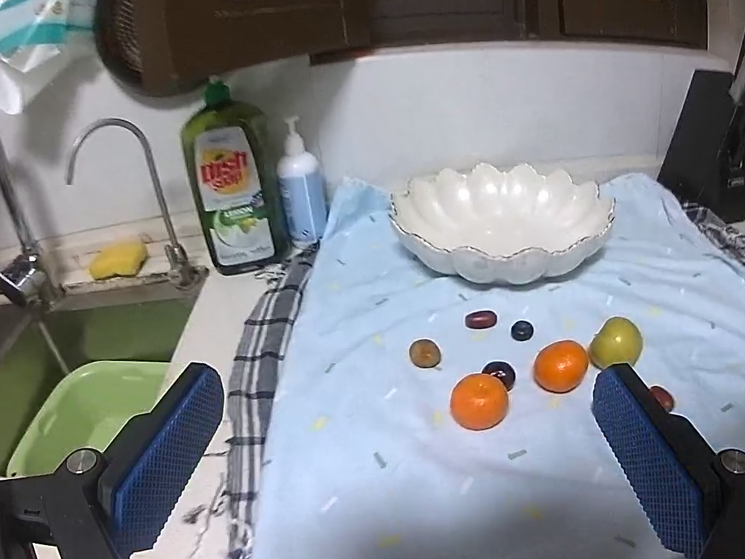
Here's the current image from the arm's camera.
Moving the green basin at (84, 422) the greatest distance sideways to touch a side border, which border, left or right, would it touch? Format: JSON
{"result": "right"}
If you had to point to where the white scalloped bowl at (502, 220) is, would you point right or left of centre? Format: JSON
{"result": "right"}
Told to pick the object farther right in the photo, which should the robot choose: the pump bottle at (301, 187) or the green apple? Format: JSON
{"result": "the green apple"}
